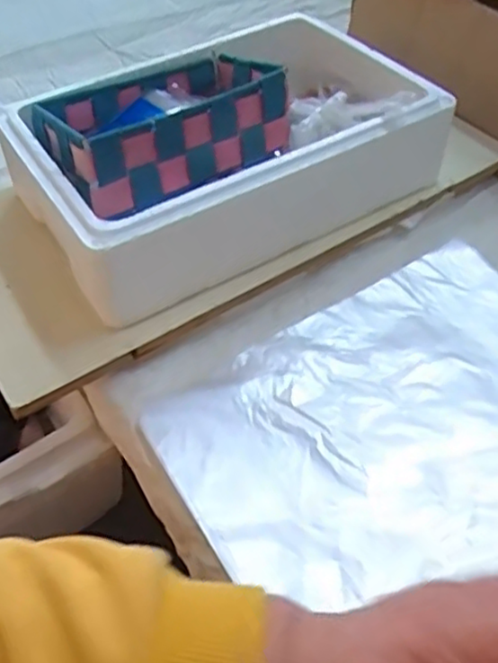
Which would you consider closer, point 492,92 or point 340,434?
point 340,434

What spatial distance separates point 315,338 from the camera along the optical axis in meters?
0.510

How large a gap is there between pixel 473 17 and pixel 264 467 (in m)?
0.422

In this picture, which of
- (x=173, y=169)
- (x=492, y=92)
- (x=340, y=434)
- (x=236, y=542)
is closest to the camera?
(x=236, y=542)

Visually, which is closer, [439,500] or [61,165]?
[439,500]

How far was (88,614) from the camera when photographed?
0.303 meters

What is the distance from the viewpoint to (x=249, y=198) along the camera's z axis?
483 millimetres

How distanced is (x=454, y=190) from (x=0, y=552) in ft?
1.522

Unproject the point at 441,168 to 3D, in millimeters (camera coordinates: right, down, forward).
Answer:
(168, -143, 597)

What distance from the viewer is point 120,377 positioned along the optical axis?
0.499 metres

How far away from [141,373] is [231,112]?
209 millimetres

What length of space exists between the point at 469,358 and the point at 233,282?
0.588ft

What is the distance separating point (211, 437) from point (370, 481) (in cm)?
10.5

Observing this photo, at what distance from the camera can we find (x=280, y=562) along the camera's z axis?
1.353 ft

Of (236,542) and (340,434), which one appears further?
(340,434)

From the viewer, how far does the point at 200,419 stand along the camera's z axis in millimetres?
473

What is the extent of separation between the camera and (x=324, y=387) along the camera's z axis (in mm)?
491

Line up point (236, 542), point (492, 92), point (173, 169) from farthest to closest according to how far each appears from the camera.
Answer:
point (492, 92) > point (173, 169) > point (236, 542)

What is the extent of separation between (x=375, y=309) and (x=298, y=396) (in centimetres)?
9.8

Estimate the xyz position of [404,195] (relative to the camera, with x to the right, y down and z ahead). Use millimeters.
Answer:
(130, -115, 576)

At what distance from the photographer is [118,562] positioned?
0.327 m

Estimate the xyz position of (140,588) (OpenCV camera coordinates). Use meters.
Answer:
(-0.048, 0.112, 0.316)

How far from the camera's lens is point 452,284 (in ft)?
1.792
